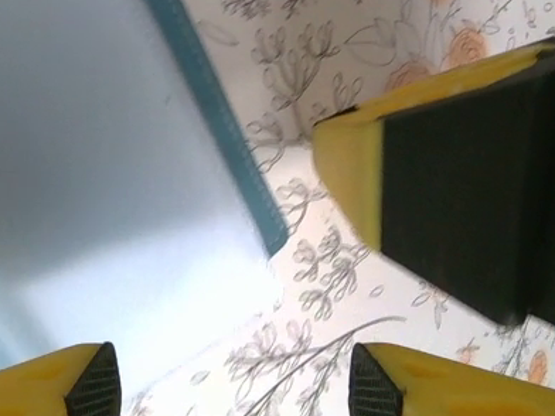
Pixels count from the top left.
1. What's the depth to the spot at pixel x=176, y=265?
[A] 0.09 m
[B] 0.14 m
[B] 0.14 m
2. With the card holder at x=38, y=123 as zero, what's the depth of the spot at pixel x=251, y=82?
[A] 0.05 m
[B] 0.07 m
[A] 0.05 m
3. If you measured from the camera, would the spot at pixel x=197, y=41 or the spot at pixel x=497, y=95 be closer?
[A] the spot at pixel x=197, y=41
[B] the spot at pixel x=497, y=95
[B] the spot at pixel x=497, y=95
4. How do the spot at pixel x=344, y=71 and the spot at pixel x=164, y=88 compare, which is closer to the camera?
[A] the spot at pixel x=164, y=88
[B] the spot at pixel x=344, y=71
[A] the spot at pixel x=164, y=88
